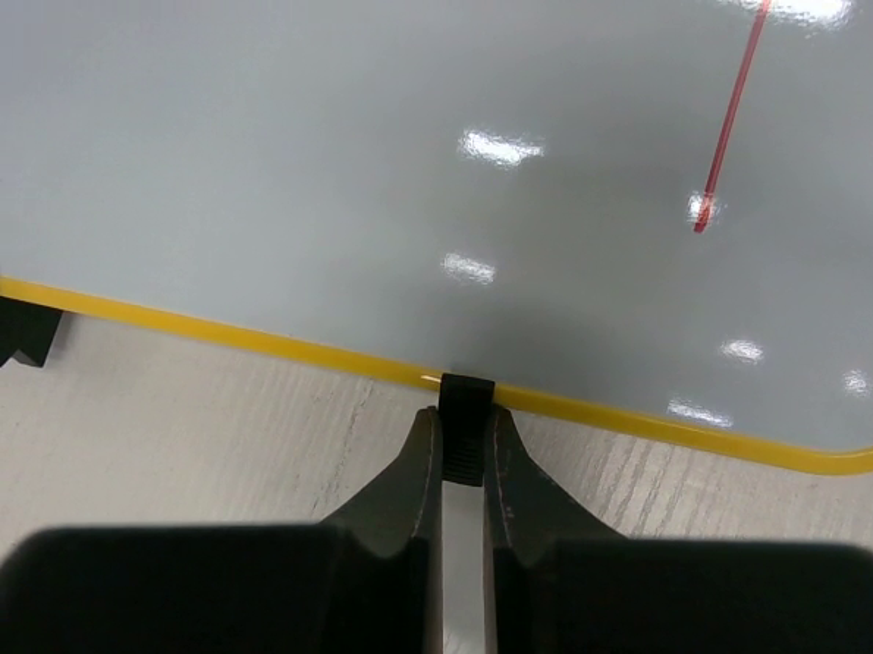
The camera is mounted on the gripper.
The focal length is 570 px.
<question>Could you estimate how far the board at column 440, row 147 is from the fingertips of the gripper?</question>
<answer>roughly 8.3 cm</answer>
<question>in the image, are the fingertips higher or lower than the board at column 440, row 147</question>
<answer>lower</answer>
